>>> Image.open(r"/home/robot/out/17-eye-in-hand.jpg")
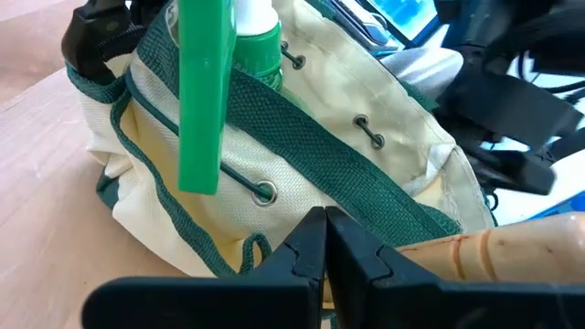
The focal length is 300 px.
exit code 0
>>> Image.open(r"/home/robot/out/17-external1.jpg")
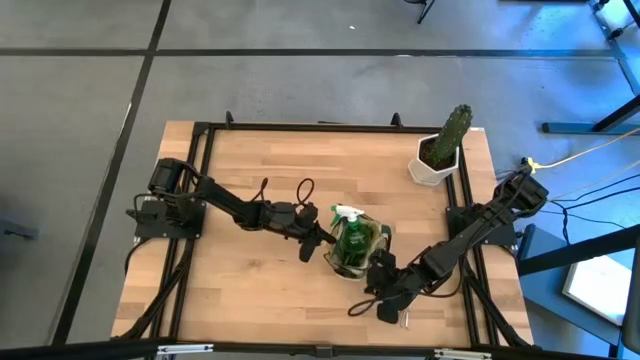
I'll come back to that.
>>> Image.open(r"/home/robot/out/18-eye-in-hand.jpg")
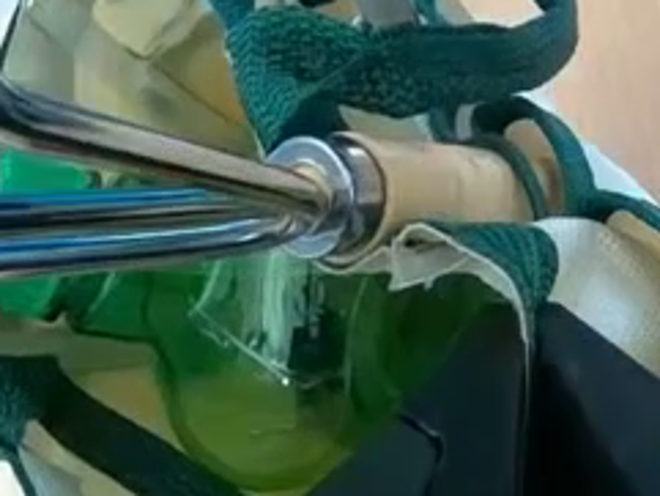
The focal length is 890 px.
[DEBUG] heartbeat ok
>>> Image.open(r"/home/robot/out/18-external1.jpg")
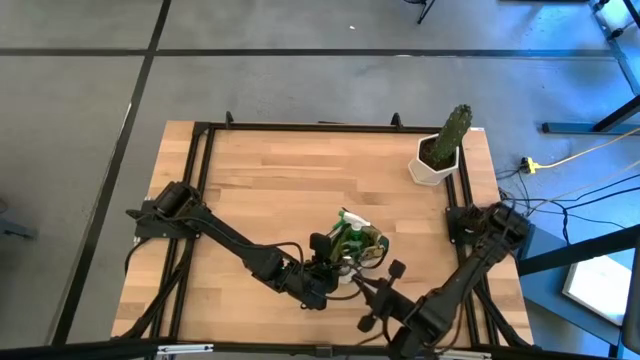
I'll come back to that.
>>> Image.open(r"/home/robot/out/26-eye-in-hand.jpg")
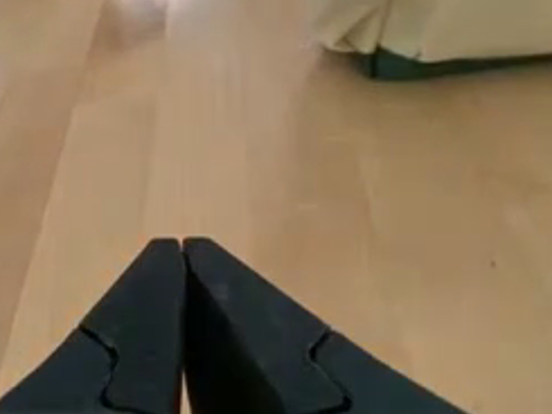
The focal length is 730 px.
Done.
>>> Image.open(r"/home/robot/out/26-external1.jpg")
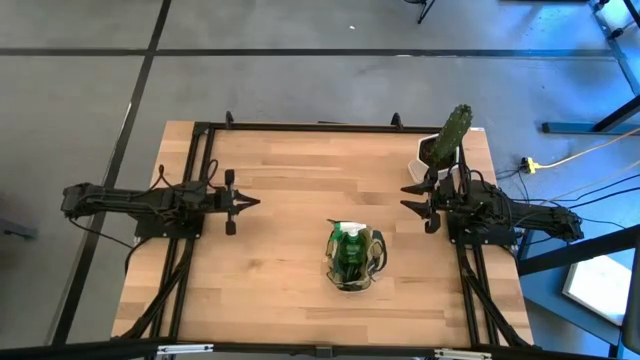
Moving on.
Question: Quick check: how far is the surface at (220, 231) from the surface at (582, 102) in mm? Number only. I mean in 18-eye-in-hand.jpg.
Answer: 206

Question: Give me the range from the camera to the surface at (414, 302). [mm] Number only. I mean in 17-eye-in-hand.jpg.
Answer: 41

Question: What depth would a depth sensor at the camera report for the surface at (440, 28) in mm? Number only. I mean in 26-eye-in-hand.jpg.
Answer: 345

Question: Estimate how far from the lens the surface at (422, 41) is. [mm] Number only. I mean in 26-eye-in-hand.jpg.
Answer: 353

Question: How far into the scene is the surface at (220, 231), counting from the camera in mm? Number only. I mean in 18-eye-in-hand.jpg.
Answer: 102

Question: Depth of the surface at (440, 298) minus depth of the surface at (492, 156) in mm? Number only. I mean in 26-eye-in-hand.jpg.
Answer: -56

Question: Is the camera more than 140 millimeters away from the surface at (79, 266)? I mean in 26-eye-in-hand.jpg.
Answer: Yes

